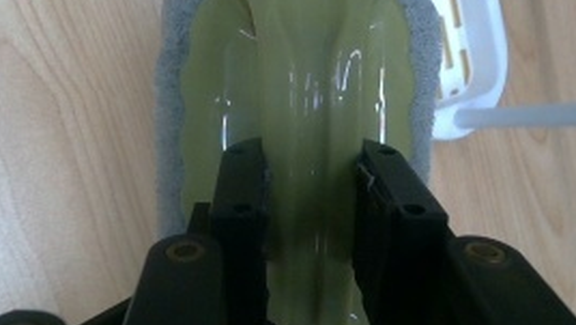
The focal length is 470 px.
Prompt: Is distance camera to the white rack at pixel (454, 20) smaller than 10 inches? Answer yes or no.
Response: yes

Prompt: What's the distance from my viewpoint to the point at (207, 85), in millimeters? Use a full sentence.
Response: The point at (207, 85) has a depth from the camera of 104 millimeters.

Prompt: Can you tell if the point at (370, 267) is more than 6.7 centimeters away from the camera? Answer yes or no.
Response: yes

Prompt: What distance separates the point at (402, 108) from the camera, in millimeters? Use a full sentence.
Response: The distance from the camera to the point at (402, 108) is 117 millimeters.

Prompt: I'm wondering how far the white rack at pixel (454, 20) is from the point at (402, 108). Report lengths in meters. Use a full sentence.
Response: The actual distance between the point at (402, 108) and the white rack at pixel (454, 20) is close to 0.11 meters.

